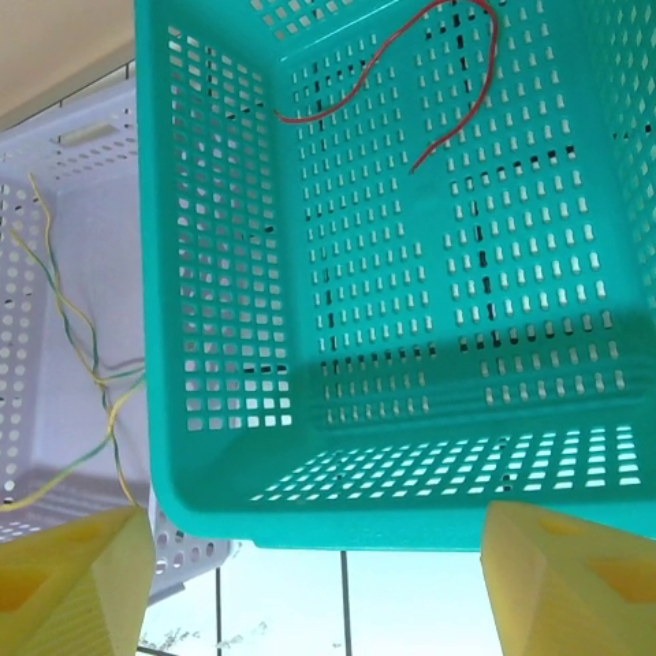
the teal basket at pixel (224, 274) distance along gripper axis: 237 millimetres
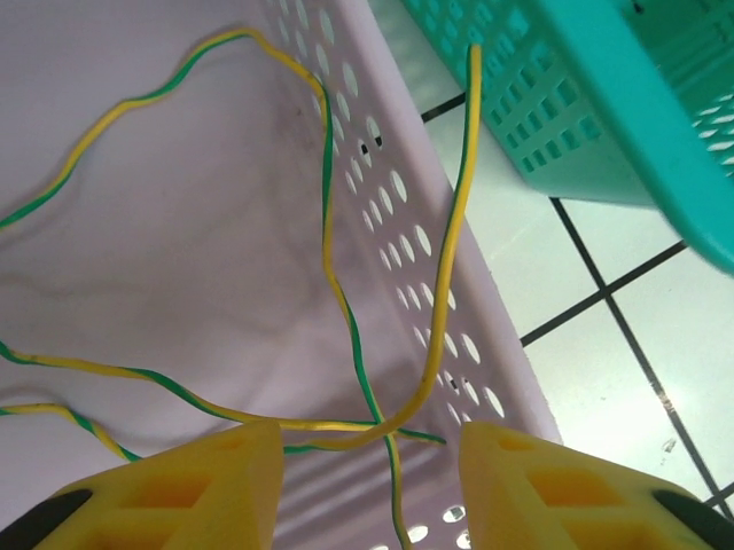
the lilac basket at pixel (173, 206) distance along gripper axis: 96 millimetres
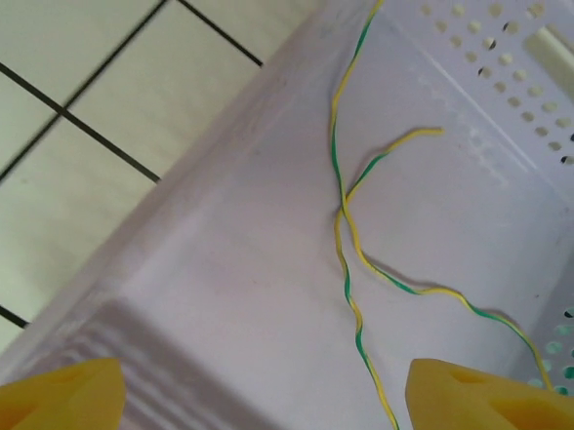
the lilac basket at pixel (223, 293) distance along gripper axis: 111 millimetres
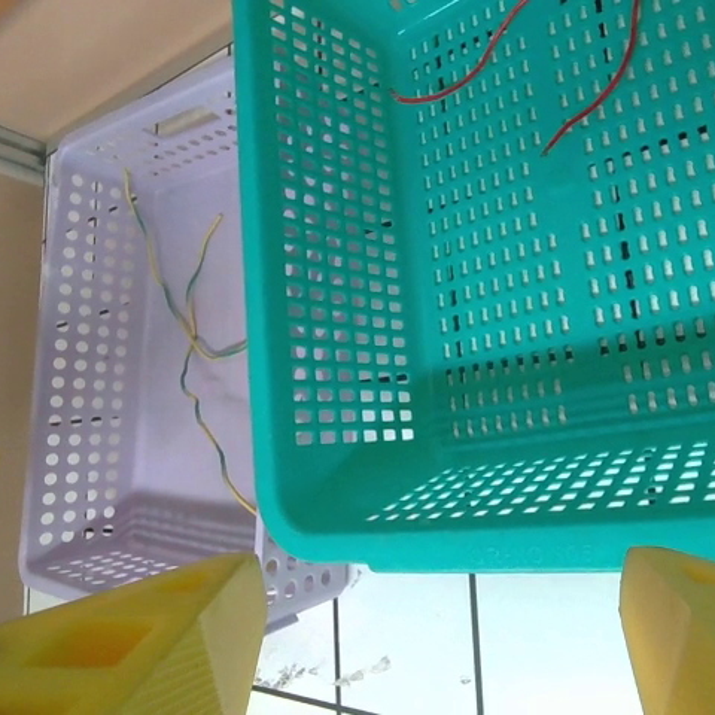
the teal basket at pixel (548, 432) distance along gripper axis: 189 millimetres
